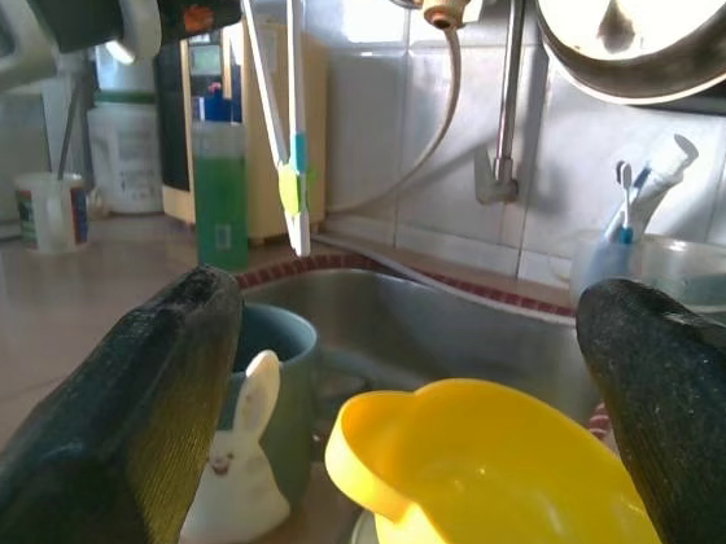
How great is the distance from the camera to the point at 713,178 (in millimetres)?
501

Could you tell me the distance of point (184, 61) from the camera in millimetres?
687

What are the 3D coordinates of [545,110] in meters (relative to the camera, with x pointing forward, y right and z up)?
(0.585, 0.207, 0.183)

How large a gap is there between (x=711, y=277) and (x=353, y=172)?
482mm

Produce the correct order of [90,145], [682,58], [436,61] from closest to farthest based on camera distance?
[682,58], [436,61], [90,145]

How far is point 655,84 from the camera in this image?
473mm

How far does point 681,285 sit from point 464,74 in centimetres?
35.3

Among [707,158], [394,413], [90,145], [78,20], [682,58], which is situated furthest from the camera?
[90,145]

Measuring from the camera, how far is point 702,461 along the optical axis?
6.5 cm

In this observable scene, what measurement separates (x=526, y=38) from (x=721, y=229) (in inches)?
11.29

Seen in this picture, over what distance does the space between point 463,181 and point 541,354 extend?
0.791ft

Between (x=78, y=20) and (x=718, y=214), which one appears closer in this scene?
(x=78, y=20)

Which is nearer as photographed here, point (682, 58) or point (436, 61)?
point (682, 58)

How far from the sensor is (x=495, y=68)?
60.7cm

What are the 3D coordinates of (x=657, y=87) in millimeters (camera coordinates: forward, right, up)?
(474, 273, 171)

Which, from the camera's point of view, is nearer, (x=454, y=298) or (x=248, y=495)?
(x=248, y=495)

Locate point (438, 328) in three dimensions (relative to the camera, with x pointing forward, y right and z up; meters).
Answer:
(0.626, 0.091, -0.067)

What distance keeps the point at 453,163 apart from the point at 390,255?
147 millimetres

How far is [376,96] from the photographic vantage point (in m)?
0.72

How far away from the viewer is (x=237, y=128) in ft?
1.91

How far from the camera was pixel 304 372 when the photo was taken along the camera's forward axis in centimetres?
22.1

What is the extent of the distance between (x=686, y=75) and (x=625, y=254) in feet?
0.55

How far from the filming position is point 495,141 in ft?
2.06
